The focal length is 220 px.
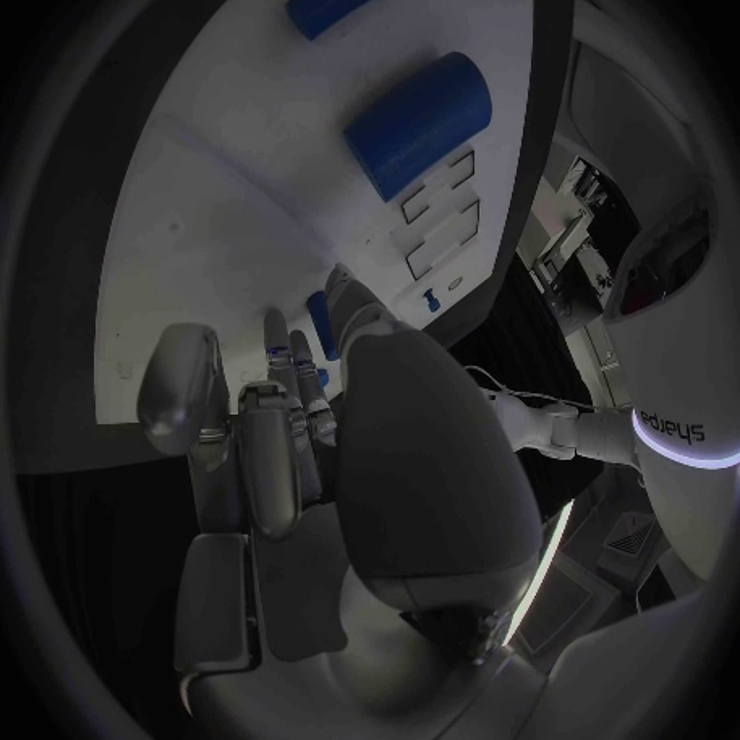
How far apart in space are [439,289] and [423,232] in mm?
129

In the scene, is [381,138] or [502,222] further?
[502,222]

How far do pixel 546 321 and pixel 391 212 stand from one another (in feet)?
5.13

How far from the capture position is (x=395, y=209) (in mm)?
128

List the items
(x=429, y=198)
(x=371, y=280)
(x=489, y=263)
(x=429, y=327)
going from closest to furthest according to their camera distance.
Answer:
(x=429, y=198), (x=371, y=280), (x=489, y=263), (x=429, y=327)

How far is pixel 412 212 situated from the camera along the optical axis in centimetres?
12.2

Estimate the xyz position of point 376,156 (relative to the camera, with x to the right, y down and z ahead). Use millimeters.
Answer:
(3, -64, 67)

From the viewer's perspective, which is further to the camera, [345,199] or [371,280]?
[371,280]

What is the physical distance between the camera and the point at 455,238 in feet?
0.52

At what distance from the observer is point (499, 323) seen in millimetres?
1272

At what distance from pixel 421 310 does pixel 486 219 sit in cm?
12.7

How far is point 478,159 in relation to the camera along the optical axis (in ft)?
0.39

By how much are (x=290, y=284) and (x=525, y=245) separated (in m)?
1.66

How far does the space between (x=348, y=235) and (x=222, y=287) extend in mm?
78

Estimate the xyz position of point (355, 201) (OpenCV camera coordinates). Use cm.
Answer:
(-0.8, -7.5, 10.8)

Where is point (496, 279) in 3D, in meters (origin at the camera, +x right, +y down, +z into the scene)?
(0.255, -0.146, 0.385)

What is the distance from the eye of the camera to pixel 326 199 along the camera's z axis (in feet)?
0.32

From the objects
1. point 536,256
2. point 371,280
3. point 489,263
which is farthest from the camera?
point 536,256

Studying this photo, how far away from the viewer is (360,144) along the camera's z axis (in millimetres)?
67

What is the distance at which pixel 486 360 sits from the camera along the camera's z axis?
4.247 feet

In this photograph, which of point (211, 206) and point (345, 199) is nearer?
point (211, 206)

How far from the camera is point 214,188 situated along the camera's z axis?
0.195 ft

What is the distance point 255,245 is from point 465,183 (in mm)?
143
